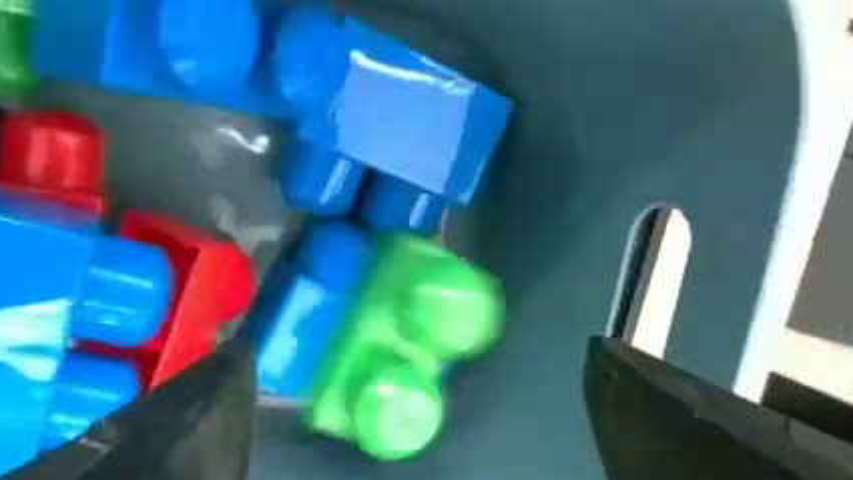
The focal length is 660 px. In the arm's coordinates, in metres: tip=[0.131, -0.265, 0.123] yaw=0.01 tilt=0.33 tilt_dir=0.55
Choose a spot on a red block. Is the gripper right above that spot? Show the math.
Red block: pixel (213, 272)
Where the gripper would land: (320, 260)
Error right in the picture ≈ -0.032 m
Error up in the picture ≈ 0.001 m
Picture right, in the arm's axes = (cos(yaw), sin(yaw)) = (cos(0.01), sin(0.01)) = (1.000, 0.010)
Picture up, in the arm's axes = (-sin(yaw), cos(yaw)) = (-0.010, 1.000)
Move = error right × picture right + error up × picture up = -0.032 × (1.000, 0.010) + 0.001 × (-0.010, 1.000) = (-0.032, 0.001) m
New position = tip + move = (0.131, -0.265) + (-0.032, 0.001) = (0.099, -0.264) m
Distance to move = √((-0.032)² + 0.001²) = 0.032 m
Lined up (within 0.02 m)? 0.032 ≥ 0.02, so no
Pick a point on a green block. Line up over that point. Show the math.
Green block: pixel (424, 324)
Where the gripper would land: (320, 260)
Error right in the picture ≈ 0.024 m
Error up in the picture ≈ -0.014 m
Picture right, in the arm's axes = (cos(yaw), sin(yaw)) = (cos(0.01), sin(0.01)) = (1.000, 0.010)
Picture up, in the arm's axes = (-sin(yaw), cos(yaw)) = (-0.010, 1.000)
Move = error right × picture right + error up × picture up = 0.024 × (1.000, 0.010) + (-0.014) × (-0.010, 1.000) = (0.024, -0.014) m
New position = tip + move = (0.131, -0.265) + (0.024, -0.014) = (0.155, -0.279) m
Distance to move = √(0.024² + (-0.014)²) = 0.028 m
Lined up to begin with (within 0.02 m)? 0.028 ≥ 0.02, so no
